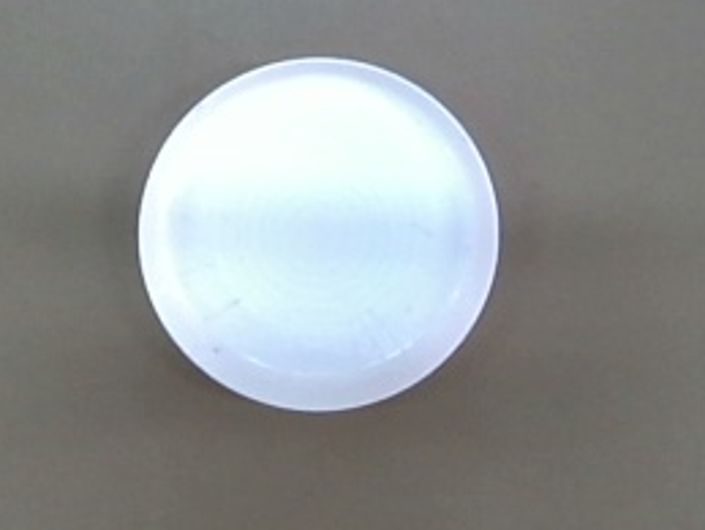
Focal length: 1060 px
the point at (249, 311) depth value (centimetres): 56.1
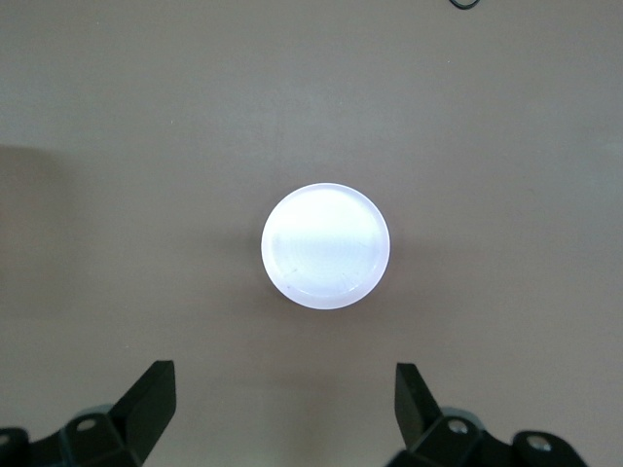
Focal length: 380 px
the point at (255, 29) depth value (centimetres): 51.3
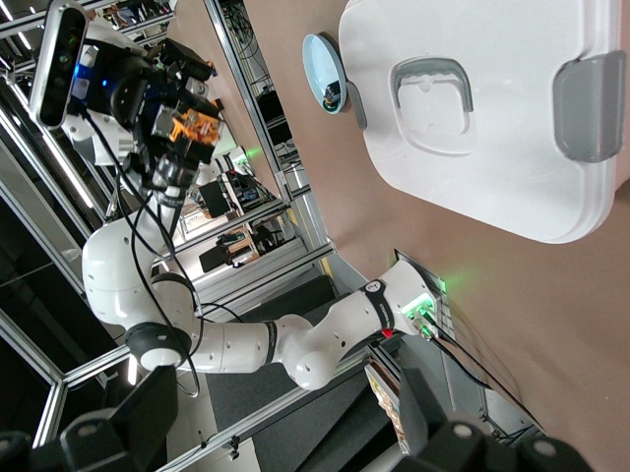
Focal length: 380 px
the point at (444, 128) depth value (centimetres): 37.3
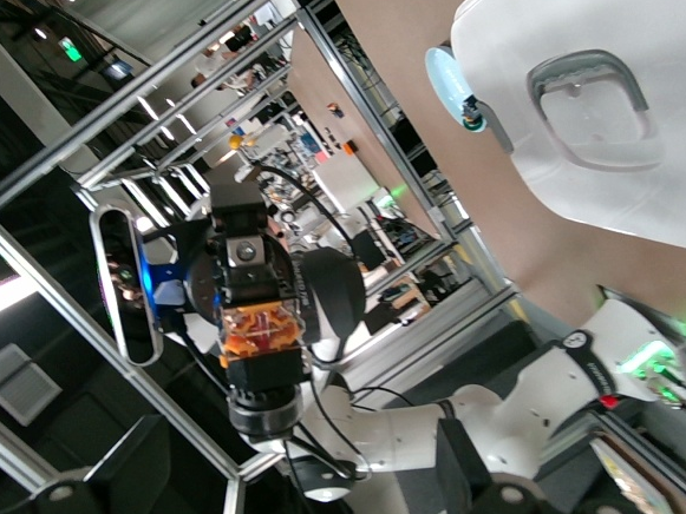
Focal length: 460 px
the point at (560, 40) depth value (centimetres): 31.4
